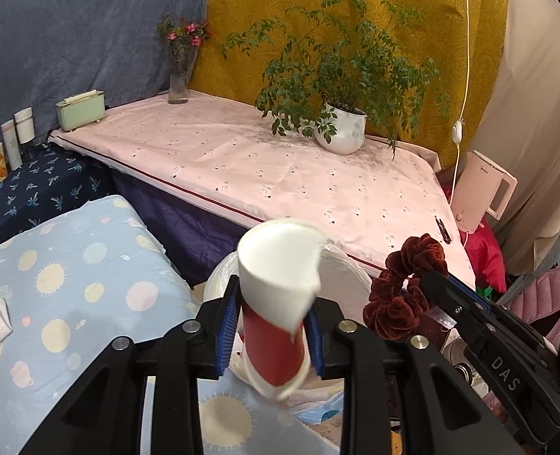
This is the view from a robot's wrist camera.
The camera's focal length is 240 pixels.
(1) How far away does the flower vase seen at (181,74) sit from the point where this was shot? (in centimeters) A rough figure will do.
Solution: Its depth is about 85 centimeters.
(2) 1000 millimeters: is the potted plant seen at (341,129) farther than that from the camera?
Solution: nope
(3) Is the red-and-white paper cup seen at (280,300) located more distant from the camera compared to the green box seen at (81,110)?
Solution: nope
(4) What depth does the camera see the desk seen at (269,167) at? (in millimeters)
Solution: Estimated at 544 millimeters.
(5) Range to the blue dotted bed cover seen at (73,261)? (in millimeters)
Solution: Roughly 277 millimeters from the viewpoint.
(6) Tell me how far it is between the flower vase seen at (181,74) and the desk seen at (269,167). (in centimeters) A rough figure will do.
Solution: It comes to 75 centimeters.
